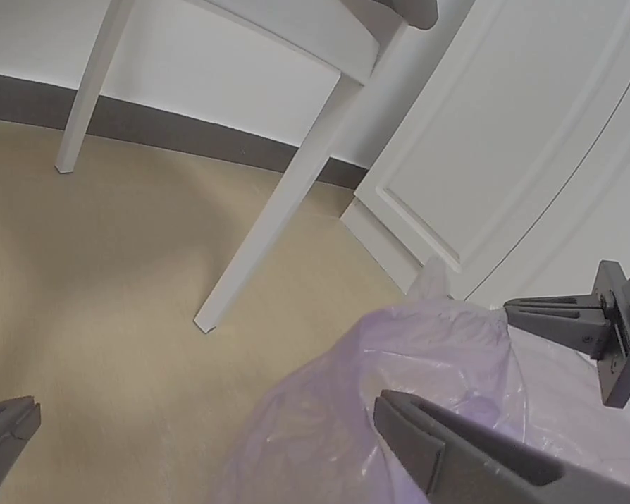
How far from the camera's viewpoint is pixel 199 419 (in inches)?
14.33

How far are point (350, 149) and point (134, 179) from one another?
2.556 ft

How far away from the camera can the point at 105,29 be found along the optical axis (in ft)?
1.317

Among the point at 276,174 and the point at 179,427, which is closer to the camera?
the point at 179,427

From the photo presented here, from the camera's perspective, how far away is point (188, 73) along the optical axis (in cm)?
70.1

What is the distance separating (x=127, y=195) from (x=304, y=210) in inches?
19.49

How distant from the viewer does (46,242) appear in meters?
0.390

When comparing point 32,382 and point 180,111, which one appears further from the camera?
point 180,111

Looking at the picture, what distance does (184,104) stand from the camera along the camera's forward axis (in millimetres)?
747

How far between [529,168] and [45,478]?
2.976 ft

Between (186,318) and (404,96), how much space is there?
3.478 ft

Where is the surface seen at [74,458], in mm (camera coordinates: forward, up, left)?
(249, -190, 195)

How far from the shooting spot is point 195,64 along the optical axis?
69.5 cm

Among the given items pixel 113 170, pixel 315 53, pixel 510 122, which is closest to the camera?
pixel 315 53

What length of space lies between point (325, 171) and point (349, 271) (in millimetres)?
480

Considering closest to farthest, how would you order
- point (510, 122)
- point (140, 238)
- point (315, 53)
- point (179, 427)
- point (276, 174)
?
1. point (315, 53)
2. point (179, 427)
3. point (140, 238)
4. point (510, 122)
5. point (276, 174)

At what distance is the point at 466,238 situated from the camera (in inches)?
32.43

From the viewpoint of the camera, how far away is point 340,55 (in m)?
0.232

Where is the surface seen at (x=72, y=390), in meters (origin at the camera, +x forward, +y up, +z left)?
(0.292, -0.143, 0.226)

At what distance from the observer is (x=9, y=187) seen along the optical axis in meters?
0.405

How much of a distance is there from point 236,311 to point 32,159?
435 millimetres

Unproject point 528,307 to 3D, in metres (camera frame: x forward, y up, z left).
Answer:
(0.272, -0.042, -0.163)
